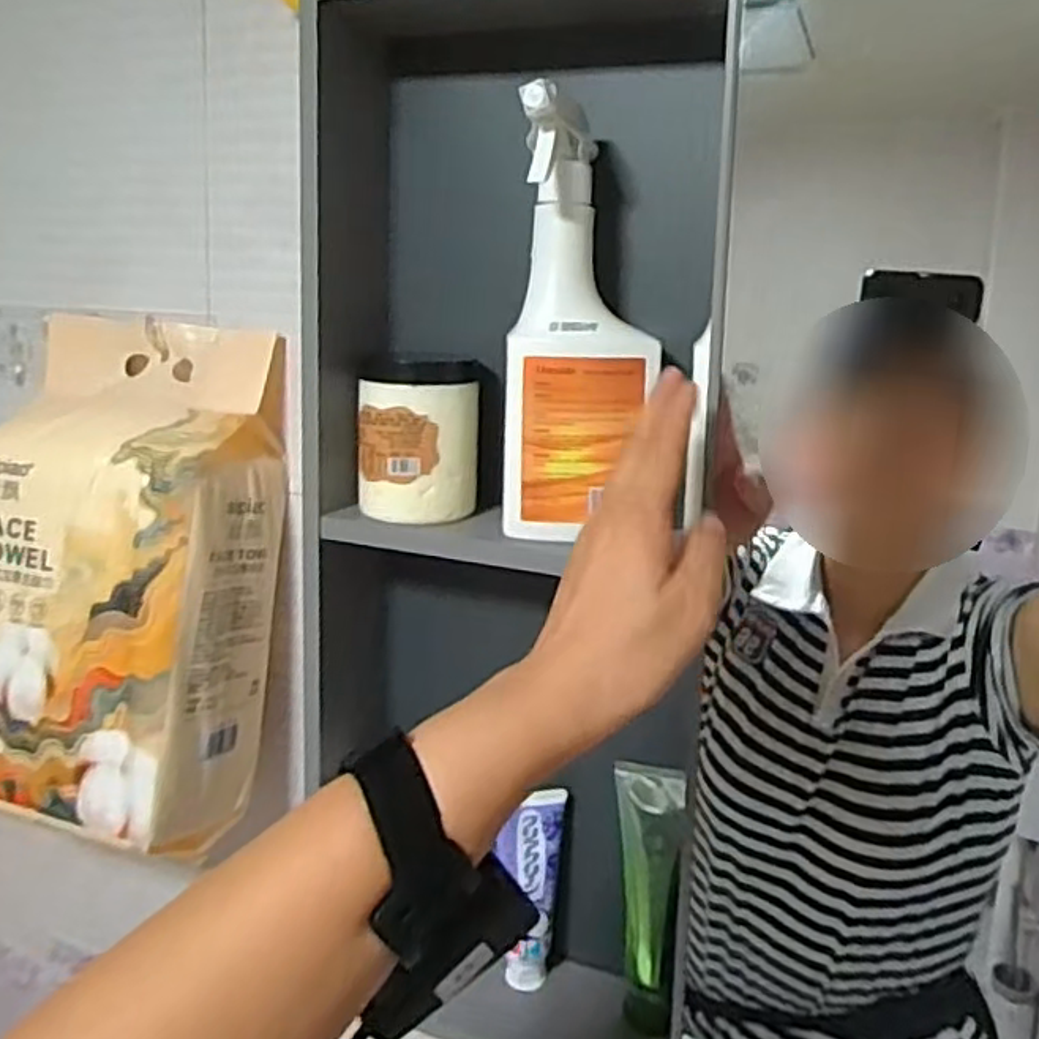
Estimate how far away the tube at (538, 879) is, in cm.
58.4
